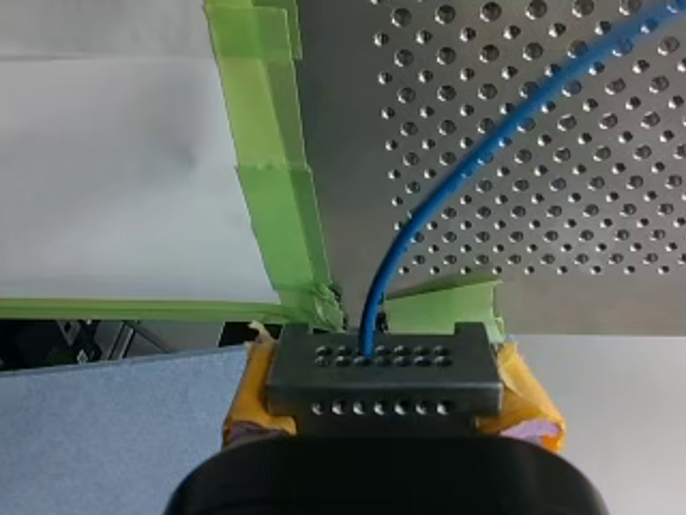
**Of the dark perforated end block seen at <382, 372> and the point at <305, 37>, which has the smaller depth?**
the dark perforated end block seen at <382, 372>

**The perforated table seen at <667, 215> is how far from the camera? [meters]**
0.362 meters

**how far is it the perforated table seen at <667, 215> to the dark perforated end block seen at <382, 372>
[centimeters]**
31.0 centimeters

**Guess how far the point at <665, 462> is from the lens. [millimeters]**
804 millimeters

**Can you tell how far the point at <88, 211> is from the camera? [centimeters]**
42.4 centimeters

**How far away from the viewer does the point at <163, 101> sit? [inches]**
13.8 inches

